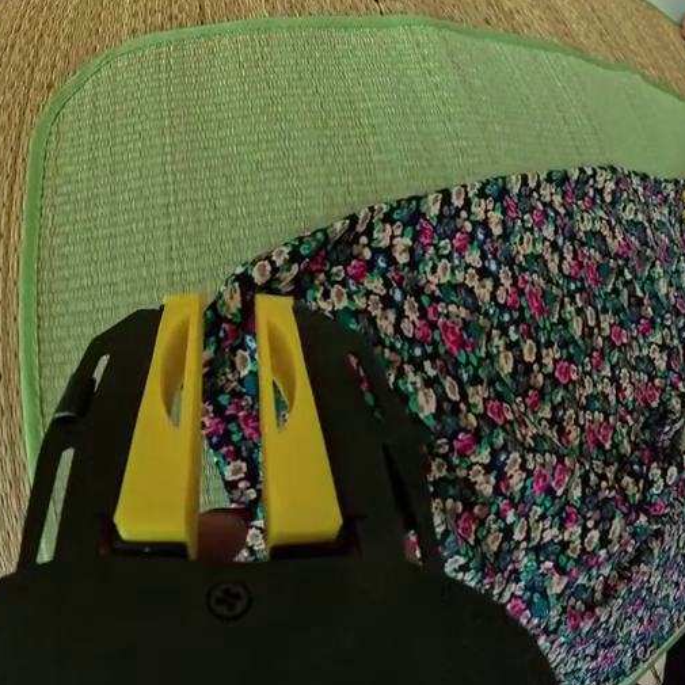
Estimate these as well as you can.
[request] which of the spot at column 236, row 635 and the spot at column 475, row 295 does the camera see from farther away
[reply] spot at column 475, row 295
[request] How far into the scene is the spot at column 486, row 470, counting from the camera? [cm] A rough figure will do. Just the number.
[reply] 24
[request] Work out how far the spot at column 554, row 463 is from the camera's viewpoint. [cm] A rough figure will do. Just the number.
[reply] 25
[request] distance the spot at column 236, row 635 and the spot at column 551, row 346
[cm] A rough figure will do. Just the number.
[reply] 29
